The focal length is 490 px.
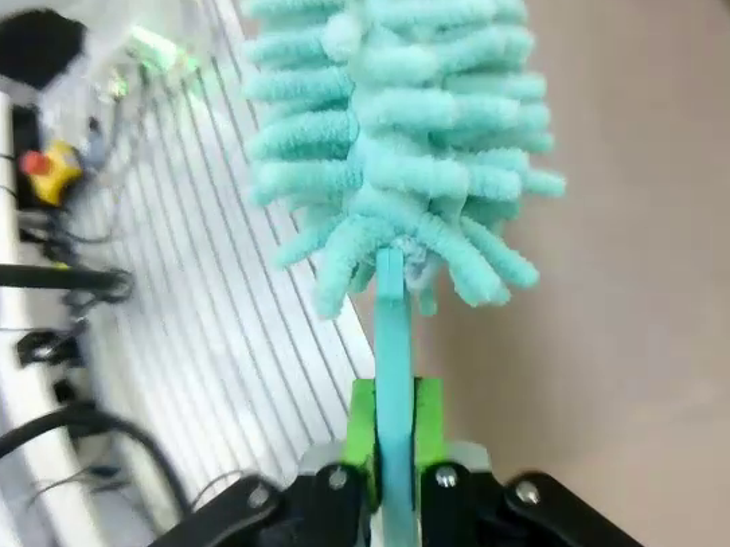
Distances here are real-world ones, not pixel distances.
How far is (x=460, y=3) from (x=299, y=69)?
0.040 meters

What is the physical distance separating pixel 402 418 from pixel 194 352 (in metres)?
0.556

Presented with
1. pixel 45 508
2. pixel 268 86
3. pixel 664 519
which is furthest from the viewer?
pixel 45 508

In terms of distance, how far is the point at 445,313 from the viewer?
386 millimetres

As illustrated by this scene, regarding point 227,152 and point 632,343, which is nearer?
point 632,343

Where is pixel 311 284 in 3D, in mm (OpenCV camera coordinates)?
(-63, 12, 562)

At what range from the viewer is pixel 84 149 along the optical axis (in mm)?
705

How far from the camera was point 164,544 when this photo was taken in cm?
8.1

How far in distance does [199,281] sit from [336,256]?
1.822 ft

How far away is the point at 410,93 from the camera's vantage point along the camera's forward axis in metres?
0.092

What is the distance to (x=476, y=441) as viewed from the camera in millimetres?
374

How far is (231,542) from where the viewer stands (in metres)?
0.086

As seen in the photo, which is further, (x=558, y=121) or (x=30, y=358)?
(x=30, y=358)

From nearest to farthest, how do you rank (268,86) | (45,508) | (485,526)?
(485,526) < (268,86) < (45,508)

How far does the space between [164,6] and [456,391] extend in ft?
2.175

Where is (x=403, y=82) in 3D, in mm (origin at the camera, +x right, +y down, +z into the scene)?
(8, -39, 93)

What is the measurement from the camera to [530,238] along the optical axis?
1.205 ft

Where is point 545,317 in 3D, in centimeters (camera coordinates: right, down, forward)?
(14.0, 3.4, 36.1)

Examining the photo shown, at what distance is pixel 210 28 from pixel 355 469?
731 mm

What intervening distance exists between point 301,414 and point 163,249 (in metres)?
0.303

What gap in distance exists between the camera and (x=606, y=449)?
0.339 metres

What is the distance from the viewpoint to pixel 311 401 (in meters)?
0.557

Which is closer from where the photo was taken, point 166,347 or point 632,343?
point 632,343
